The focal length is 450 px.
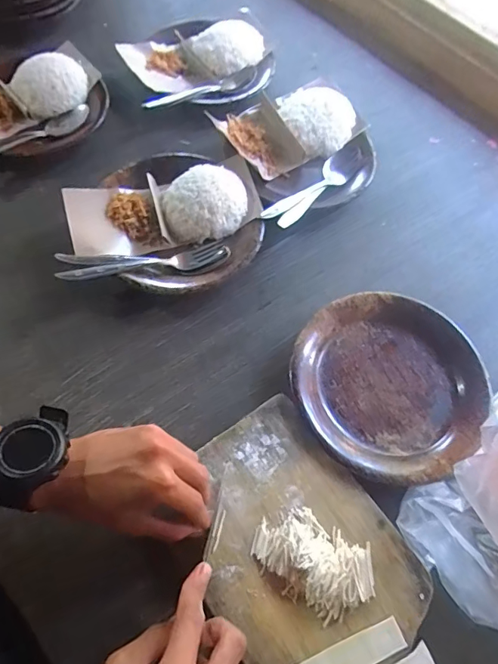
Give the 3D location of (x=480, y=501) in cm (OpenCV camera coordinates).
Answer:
(15.5, 11.4, 30.2)

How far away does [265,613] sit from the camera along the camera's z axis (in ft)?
1.160

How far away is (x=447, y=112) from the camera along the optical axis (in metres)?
0.672

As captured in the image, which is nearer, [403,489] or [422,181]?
[403,489]

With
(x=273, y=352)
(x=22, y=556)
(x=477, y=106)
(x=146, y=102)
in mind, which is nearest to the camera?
(x=22, y=556)

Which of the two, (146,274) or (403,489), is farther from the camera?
(146,274)

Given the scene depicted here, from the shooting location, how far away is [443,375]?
1.509 feet

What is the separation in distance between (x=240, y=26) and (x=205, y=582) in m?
0.717

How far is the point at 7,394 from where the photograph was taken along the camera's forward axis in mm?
438

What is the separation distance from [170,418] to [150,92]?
1.429 ft

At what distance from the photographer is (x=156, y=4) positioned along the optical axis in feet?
2.499

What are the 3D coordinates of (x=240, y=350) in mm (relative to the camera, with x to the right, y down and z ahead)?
(-9, 19, 471)

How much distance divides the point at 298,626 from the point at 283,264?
1.157ft

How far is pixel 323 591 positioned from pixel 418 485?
0.121 m

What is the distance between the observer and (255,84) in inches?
24.88

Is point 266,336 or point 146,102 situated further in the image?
point 146,102

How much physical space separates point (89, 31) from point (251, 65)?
278mm

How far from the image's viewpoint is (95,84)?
0.605 m

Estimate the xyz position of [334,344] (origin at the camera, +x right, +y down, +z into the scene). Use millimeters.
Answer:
(87, 13, 465)

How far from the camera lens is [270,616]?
35.3 cm

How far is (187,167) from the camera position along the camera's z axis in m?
0.532

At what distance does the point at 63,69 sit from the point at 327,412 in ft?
1.805

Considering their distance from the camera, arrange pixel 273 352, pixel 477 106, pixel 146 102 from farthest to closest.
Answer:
pixel 477 106, pixel 146 102, pixel 273 352
